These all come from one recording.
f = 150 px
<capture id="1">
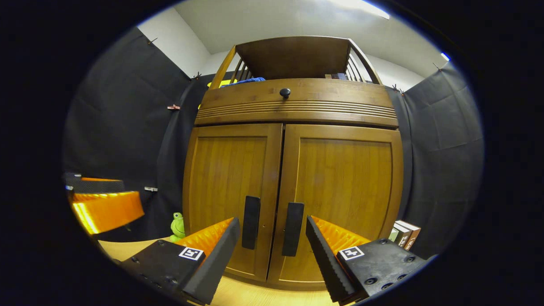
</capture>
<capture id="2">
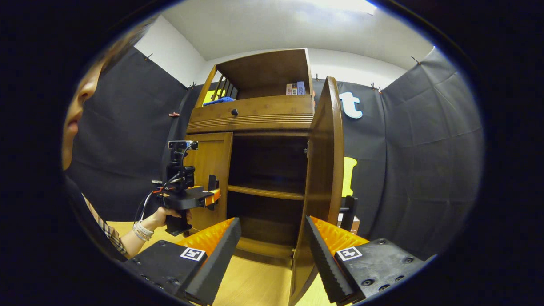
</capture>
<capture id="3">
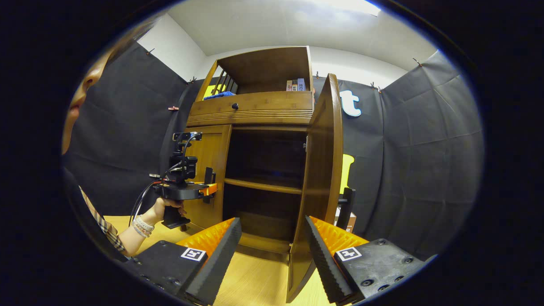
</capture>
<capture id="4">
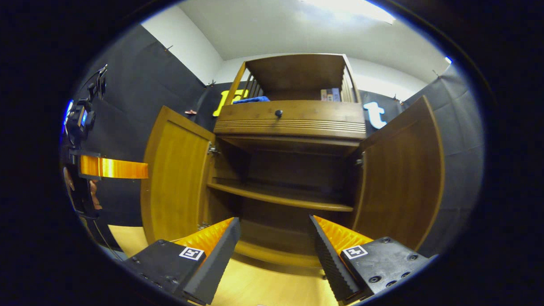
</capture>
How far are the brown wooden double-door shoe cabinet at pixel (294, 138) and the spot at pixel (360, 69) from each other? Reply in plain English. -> The spot at pixel (360, 69) lies at a distance from the brown wooden double-door shoe cabinet at pixel (294, 138) of about 1807 mm.
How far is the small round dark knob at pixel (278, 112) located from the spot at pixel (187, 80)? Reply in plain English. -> Taking depth into account, the small round dark knob at pixel (278, 112) and the spot at pixel (187, 80) are 1131 mm apart.
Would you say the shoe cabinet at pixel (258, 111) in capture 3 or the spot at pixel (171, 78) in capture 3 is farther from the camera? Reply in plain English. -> Of the two, the shoe cabinet at pixel (258, 111) in capture 3 and the spot at pixel (171, 78) in capture 3, the farther is the spot at pixel (171, 78) in capture 3.
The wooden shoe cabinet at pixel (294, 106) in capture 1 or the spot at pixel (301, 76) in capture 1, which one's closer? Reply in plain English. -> Looking at the spot at pixel (301, 76) in capture 1 and the wooden shoe cabinet at pixel (294, 106) in capture 1, what sits nearer the lens is the wooden shoe cabinet at pixel (294, 106) in capture 1.
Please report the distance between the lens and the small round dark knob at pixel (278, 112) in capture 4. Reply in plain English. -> Looking through the camera, the small round dark knob at pixel (278, 112) in capture 4 is about 462 mm away.
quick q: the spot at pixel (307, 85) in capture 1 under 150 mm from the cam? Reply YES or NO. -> NO
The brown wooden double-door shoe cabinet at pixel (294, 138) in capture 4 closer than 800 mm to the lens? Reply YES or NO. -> YES
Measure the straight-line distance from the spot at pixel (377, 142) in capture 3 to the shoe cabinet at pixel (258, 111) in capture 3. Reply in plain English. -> A straight line from the spot at pixel (377, 142) in capture 3 to the shoe cabinet at pixel (258, 111) in capture 3 would be 915 mm long.
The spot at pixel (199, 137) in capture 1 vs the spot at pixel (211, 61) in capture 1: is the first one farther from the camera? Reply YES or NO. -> NO
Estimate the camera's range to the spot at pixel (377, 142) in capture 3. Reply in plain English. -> The picture puts the spot at pixel (377, 142) in capture 3 at a depth of 851 mm.
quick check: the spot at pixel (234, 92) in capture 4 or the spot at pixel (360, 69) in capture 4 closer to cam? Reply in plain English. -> When the spot at pixel (234, 92) in capture 4 and the spot at pixel (360, 69) in capture 4 are compared by distance to the camera, the closer is the spot at pixel (234, 92) in capture 4.
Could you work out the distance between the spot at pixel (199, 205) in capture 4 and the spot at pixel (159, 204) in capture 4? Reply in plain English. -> Between the spot at pixel (199, 205) in capture 4 and the spot at pixel (159, 204) in capture 4, the distance is 181 mm.
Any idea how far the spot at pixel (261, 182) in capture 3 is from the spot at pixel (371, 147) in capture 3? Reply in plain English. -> Taking depth into account, the spot at pixel (261, 182) in capture 3 and the spot at pixel (371, 147) in capture 3 are 854 mm apart.
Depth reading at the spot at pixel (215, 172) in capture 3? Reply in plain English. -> The range from the camera to the spot at pixel (215, 172) in capture 3 is 490 mm.
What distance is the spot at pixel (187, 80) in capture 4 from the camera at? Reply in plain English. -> From where the picture was taken, the spot at pixel (187, 80) in capture 4 is about 977 mm away.
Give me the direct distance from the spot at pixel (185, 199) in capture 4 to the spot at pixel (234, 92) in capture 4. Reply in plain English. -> In the real scene, the spot at pixel (185, 199) in capture 4 and the spot at pixel (234, 92) in capture 4 are separated by 609 mm, point to point.
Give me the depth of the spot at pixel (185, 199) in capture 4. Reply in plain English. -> Seen from the camera, the spot at pixel (185, 199) in capture 4 lies at a depth of 409 mm.
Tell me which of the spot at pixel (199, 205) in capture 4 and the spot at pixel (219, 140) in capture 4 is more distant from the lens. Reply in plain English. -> Comparing how far the spot at pixel (199, 205) in capture 4 and the spot at pixel (219, 140) in capture 4 are from the camera, the farther is the spot at pixel (219, 140) in capture 4.
